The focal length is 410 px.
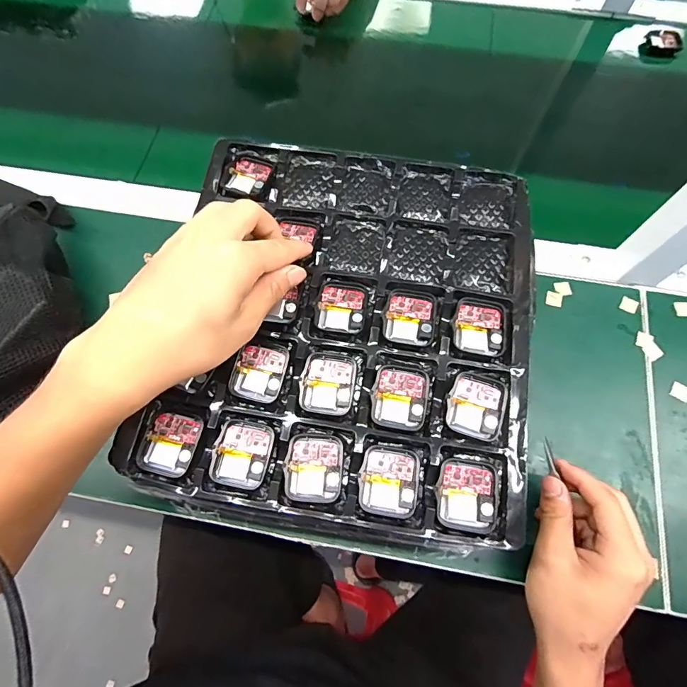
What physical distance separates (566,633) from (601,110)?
0.752 meters

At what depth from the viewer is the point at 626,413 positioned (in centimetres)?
39.3

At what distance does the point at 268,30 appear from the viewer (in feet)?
3.606

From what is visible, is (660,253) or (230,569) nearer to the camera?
(660,253)

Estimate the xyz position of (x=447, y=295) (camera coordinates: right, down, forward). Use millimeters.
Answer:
(77, -35, 304)

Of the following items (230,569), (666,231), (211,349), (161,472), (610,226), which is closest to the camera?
(211,349)

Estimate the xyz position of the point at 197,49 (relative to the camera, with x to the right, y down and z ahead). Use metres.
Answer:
(-0.449, -0.905, 1.268)

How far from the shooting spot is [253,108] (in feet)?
4.371

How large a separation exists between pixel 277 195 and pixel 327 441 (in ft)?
0.682

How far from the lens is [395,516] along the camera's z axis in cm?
26.3

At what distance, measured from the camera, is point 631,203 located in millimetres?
575

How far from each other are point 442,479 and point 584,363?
24.1 centimetres

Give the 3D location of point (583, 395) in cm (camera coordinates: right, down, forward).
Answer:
(23.6, 5.1, 40.4)

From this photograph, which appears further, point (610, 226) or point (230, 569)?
point (610, 226)

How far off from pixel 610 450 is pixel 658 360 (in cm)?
11.0

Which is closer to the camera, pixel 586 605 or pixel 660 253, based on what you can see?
pixel 586 605

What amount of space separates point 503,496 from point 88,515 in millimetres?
1096

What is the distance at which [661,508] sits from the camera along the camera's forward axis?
362 mm

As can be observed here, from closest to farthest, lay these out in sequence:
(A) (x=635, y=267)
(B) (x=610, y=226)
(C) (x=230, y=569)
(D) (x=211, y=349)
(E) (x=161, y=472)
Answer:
(D) (x=211, y=349) < (E) (x=161, y=472) < (A) (x=635, y=267) < (C) (x=230, y=569) < (B) (x=610, y=226)

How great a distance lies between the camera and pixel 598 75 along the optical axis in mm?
651

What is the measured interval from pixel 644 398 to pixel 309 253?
0.347 meters

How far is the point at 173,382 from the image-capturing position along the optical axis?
0.790ft

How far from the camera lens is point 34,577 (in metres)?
0.938
